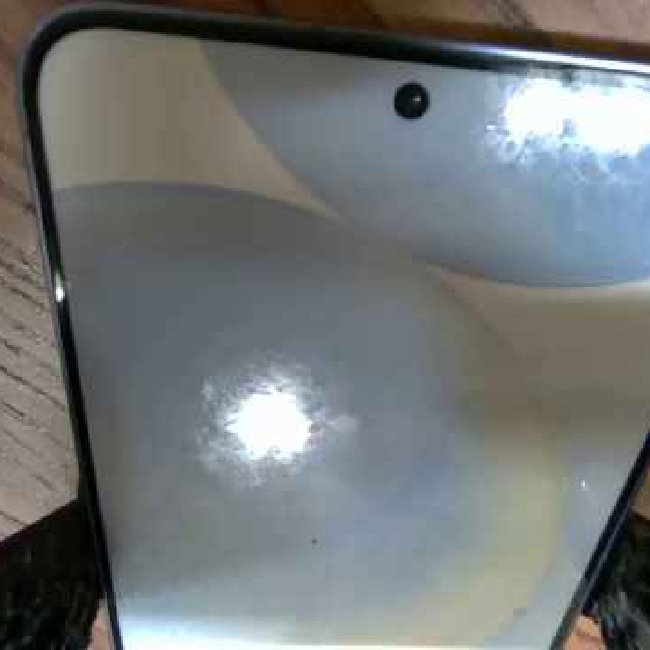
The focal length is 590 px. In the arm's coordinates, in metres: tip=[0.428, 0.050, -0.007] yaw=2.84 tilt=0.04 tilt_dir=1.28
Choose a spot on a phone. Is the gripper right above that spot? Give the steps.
Phone: pixel (399, 235)
Going straight down, the gripper lands at: (349, 533)
Offset right in the picture ≈ 0.006 m
Offset up in the picture ≈ 0.052 m
Picture right, in the arm's axes = (cos(yaw), sin(yaw)) = (cos(2.84), sin(2.84)) = (-0.955, 0.297)
Picture up, in the arm's axes = (-sin(yaw), cos(yaw)) = (-0.297, -0.955)
Move = offset right * picture right + offset up * picture up = 0.006 * (-0.955, 0.297) + 0.052 * (-0.297, -0.955) = (-0.021, -0.048) m
Goal = tip + move = (0.428, 0.050) + (-0.021, -0.048) = (0.407, 0.002) m
Distance to move = sqrt((-0.021)^2 + (-0.048)^2) = 0.052 m
Lined up (within 0.02 m)? 0.052 >= 0.02, so no
